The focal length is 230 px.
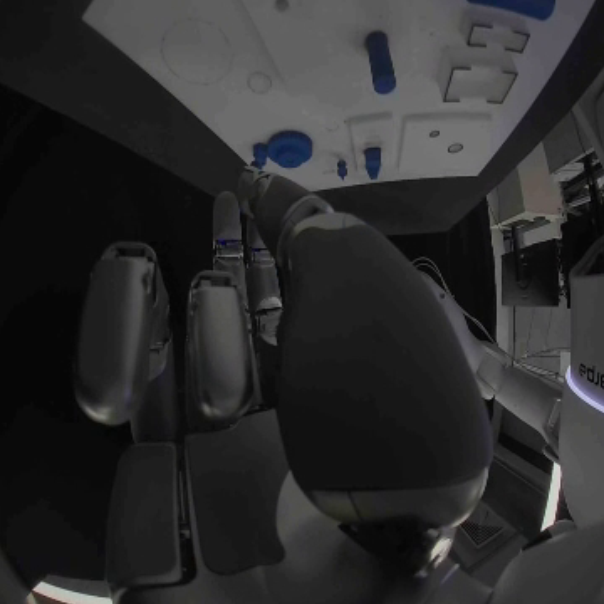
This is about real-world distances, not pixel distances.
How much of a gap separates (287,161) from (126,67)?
20.5 cm

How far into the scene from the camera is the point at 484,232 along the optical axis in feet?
3.90

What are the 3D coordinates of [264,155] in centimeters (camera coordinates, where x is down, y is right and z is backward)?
(-15.1, -4.9, -26.2)

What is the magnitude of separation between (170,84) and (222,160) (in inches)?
5.70

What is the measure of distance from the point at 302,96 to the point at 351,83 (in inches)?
1.94

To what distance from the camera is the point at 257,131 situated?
0.771ft

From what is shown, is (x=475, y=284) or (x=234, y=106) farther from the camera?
(x=475, y=284)

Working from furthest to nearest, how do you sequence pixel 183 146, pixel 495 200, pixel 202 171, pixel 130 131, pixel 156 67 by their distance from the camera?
pixel 495 200, pixel 202 171, pixel 183 146, pixel 130 131, pixel 156 67

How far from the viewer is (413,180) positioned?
0.36m

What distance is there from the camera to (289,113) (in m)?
0.21

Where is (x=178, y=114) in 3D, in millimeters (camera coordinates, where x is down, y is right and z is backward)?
(-163, -138, -192)

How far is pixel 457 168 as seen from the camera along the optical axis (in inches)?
11.51

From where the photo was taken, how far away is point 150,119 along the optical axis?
7.42 inches

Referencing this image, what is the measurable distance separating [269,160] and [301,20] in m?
0.21

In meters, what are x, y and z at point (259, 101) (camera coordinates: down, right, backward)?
(-0.162, -0.044, -0.189)

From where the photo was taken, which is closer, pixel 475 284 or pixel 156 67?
pixel 156 67

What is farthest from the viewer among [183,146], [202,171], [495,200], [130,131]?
[495,200]

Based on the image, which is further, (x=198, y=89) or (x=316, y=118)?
(x=316, y=118)

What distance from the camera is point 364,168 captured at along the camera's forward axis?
0.32 m

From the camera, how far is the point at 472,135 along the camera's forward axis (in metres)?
0.21

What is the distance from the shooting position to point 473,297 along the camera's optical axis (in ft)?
4.07

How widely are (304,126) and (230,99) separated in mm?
90

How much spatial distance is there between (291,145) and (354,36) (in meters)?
0.14
